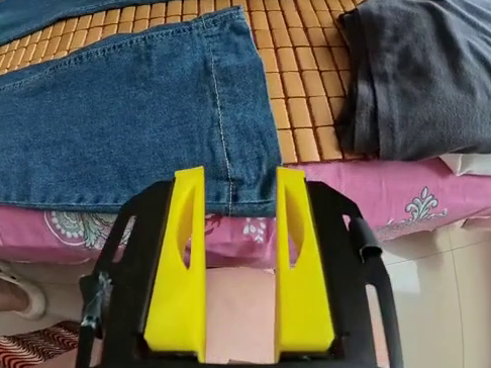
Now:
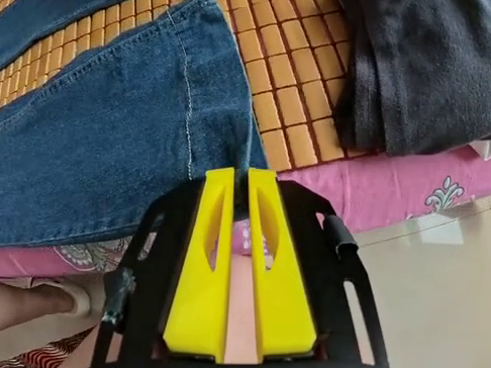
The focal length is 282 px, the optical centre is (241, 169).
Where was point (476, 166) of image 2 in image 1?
[449, 181]
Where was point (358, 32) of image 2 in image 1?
[361, 62]
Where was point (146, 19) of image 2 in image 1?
[177, 21]
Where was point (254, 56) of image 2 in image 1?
[270, 69]
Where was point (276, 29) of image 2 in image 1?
[291, 51]
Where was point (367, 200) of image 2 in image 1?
[358, 199]
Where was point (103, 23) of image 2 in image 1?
[133, 17]
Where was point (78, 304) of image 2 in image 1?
[32, 304]
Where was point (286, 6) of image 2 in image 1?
[300, 35]
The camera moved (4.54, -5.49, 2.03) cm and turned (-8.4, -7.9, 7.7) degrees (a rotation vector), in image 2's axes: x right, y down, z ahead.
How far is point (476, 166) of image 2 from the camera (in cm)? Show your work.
Same point in image 1: (449, 181)
Lens distortion: too large to triangulate
Depth ≈ 21.8 cm
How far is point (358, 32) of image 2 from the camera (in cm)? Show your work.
Same point in image 1: (361, 62)
Lens distortion: too large to triangulate
Depth ≈ 22.8 cm
